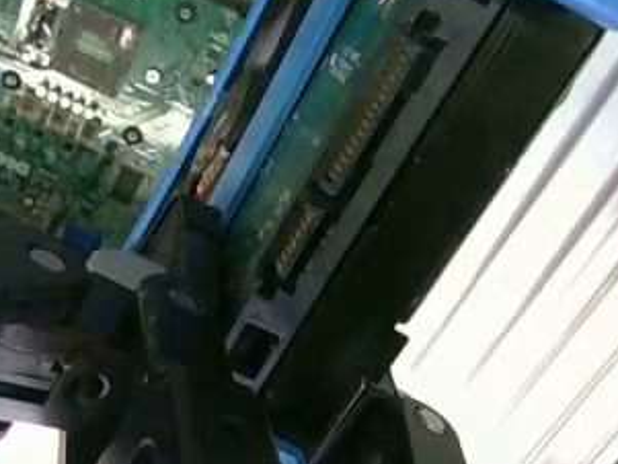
1. Work out how far the spot at column 76, row 339 is from the disk at column 348, row 148.
5 centimeters.
2. Is the disk at column 348, row 148 less than 5 centimeters away from where the picture was taken?
Nope.
3. Which object, the spot at column 146, row 380 or the spot at column 590, row 450, has more distance to the camera?
The spot at column 590, row 450.
4. I'd like the distance from the camera to the spot at column 76, row 339.
11 centimeters.
5. What's the range from the camera to the spot at column 315, row 460?
13 centimeters.
6. Tell me the distance from the viewpoint to the spot at column 409, row 54.
12 centimeters.
7. Identify the one closer to the camera: the spot at column 239, row 311 or the spot at column 456, row 360.
The spot at column 239, row 311.
